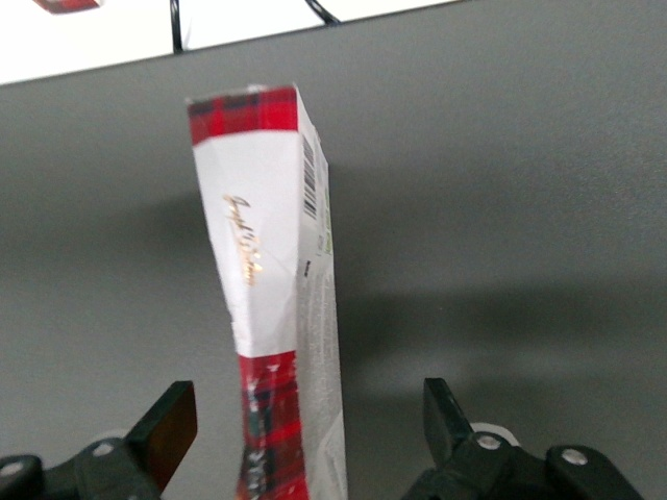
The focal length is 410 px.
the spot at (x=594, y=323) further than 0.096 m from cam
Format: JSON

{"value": true}

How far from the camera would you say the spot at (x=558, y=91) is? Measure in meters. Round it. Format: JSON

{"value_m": 0.22}

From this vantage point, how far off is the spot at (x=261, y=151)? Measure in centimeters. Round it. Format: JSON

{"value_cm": 10}

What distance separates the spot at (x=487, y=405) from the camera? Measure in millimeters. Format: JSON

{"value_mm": 214}

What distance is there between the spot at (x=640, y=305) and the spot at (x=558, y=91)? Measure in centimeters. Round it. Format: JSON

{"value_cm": 12}

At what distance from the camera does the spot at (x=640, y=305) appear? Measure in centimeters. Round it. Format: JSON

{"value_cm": 21}

